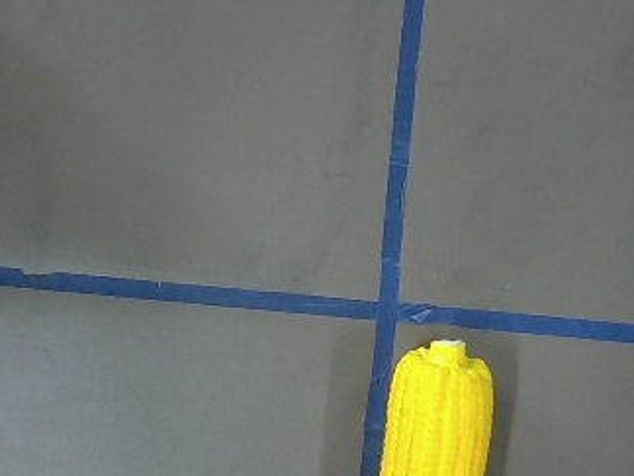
Compute the depth of point column 57, row 87 in camera coordinates. I need it in millimeters. Number only.
463
Compute the depth of point column 319, row 108 in camera coordinates. I need it in millimeters. Number only.
459
Compute the depth of point column 192, row 65 in camera coordinates. I need it in millimeters. Number only.
459
